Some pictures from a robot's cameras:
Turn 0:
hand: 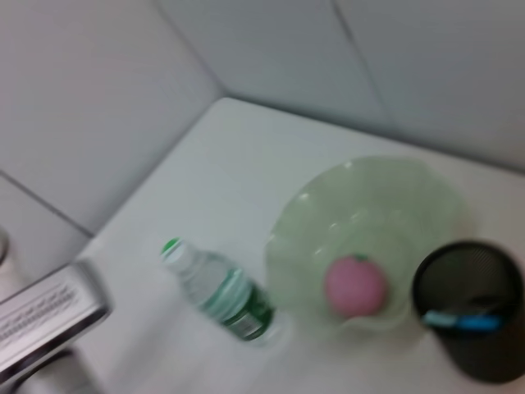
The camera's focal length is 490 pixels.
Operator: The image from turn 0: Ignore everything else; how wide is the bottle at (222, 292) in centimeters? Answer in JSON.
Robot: {"result_cm": 5.8}
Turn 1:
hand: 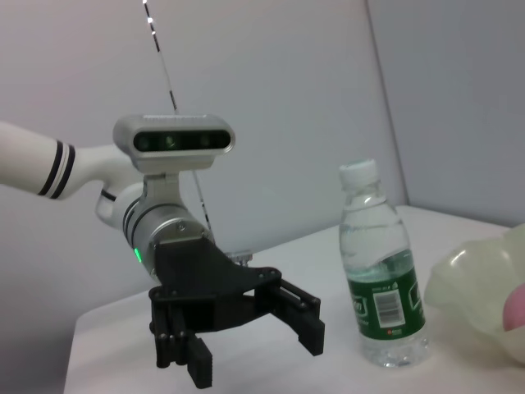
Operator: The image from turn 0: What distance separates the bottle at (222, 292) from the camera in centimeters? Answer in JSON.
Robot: {"result_cm": 49.6}
